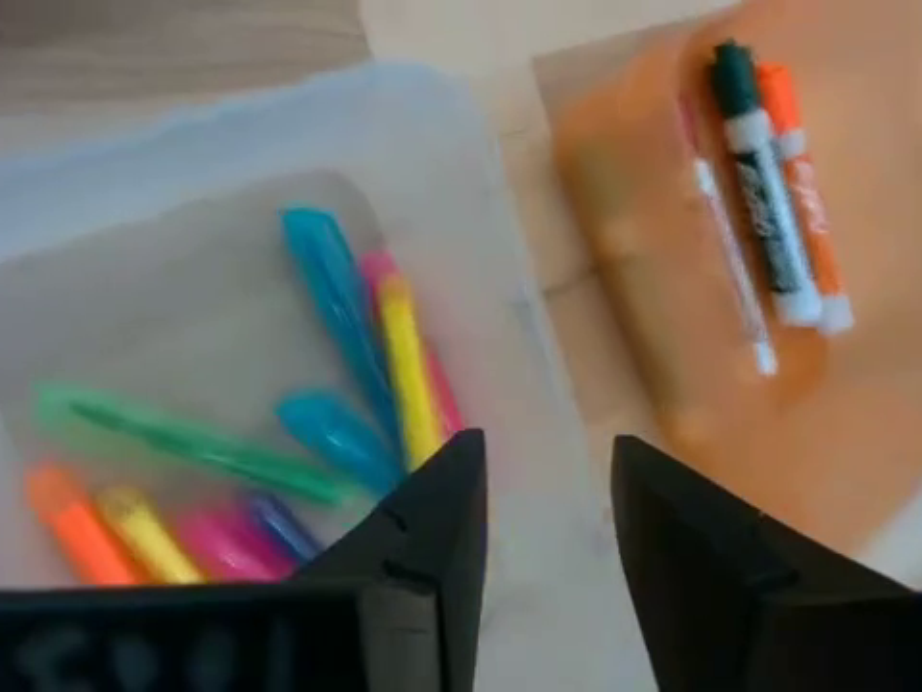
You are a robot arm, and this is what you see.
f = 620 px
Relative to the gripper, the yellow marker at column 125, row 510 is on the left.
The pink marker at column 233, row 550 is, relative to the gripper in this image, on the left.
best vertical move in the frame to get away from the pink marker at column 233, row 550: up
